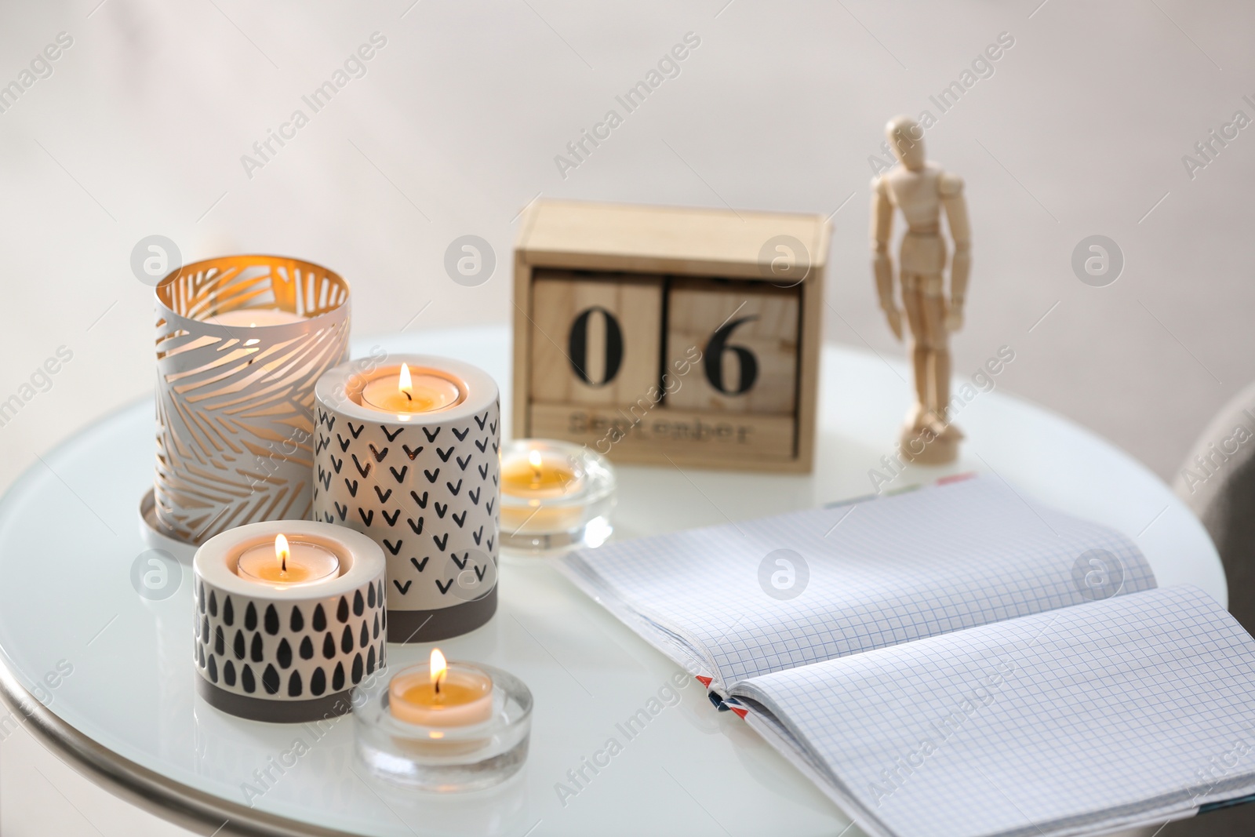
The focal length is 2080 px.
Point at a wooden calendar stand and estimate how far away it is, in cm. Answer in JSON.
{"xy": [669, 332], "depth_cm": 92.6}
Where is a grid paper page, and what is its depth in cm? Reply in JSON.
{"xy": [851, 577], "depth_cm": 79.9}
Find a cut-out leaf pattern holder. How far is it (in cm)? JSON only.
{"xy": [238, 391], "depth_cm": 77.3}
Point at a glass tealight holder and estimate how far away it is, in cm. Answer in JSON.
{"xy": [445, 742], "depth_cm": 68.2}
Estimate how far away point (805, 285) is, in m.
0.90
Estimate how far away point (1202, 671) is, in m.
0.74
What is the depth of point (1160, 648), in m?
0.74
